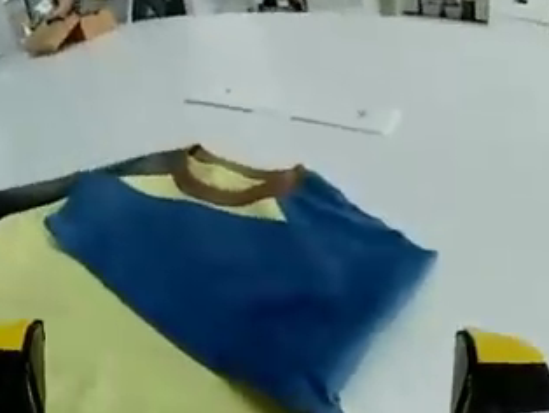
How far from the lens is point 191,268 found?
0.814 ft

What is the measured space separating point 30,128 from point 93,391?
51.3 cm

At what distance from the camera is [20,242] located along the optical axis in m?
0.282

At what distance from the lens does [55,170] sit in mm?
396

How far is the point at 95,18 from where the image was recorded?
3.603 feet

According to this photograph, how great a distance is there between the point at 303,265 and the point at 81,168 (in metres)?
0.300

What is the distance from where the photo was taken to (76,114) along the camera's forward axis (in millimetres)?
536

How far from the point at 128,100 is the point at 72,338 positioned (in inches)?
17.21

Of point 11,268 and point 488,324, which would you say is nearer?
point 488,324

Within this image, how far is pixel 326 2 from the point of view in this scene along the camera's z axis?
6.763ft

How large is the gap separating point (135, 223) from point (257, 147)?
0.523 ft

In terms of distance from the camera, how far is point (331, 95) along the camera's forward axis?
1.547ft

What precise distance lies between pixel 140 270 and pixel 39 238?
0.397 feet

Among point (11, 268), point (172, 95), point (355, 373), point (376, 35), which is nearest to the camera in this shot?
point (355, 373)

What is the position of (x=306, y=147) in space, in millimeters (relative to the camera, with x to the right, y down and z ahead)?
(34, -60, 378)

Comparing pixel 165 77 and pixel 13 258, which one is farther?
pixel 165 77

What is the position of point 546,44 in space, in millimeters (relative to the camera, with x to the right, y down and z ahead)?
(622, -329, 605)

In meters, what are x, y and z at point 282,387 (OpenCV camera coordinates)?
(0.005, 0.088, 0.165)

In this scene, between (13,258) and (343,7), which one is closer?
(13,258)

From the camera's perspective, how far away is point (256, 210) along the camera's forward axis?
11.62 inches

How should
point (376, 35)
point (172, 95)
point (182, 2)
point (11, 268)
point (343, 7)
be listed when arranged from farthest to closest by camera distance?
point (182, 2), point (343, 7), point (376, 35), point (172, 95), point (11, 268)

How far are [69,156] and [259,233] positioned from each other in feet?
0.998

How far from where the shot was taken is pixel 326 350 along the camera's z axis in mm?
181
